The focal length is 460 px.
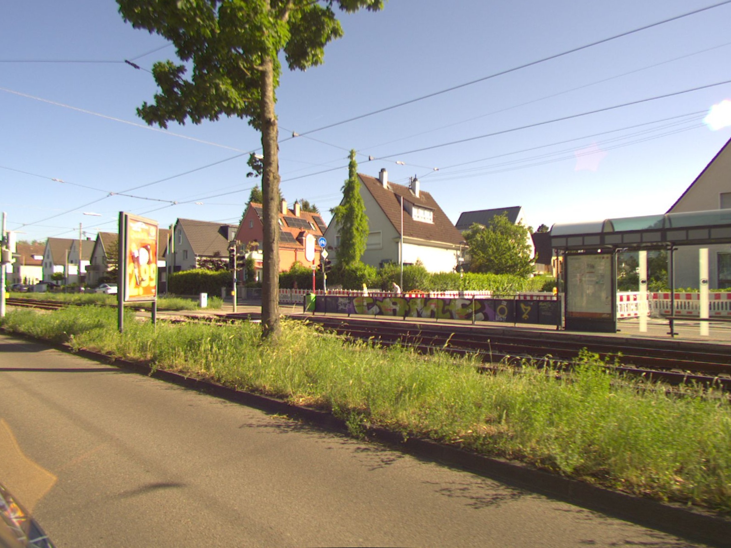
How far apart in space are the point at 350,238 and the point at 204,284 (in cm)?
1982

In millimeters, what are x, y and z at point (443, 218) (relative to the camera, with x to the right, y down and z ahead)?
(8091, -5635, 47234)

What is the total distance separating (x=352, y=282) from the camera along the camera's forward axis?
31.8 meters

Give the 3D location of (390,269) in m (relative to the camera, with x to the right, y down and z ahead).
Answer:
(2.07, -0.39, 36.61)

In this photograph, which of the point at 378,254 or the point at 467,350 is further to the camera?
the point at 378,254

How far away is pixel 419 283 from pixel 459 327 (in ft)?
46.3

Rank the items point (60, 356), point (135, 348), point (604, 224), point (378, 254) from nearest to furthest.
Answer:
point (135, 348) < point (60, 356) < point (604, 224) < point (378, 254)

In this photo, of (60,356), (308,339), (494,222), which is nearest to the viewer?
(308,339)

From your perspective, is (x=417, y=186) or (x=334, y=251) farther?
(x=417, y=186)

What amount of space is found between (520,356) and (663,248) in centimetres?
509

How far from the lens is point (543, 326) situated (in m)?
13.7

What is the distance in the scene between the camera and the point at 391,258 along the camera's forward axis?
37786 mm

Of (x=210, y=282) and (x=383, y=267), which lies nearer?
(x=383, y=267)

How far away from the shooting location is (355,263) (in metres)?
32.2

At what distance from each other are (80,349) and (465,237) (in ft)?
152

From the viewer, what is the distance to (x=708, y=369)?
7.93 metres

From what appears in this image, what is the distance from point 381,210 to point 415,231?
368 centimetres

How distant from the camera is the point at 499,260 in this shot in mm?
44749

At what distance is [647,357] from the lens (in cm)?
984

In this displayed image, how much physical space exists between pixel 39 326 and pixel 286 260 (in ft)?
122

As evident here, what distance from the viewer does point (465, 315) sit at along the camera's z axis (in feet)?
50.3

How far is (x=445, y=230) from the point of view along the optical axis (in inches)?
1779

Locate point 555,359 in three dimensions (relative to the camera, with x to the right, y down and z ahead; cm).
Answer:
(397, 173, 952)
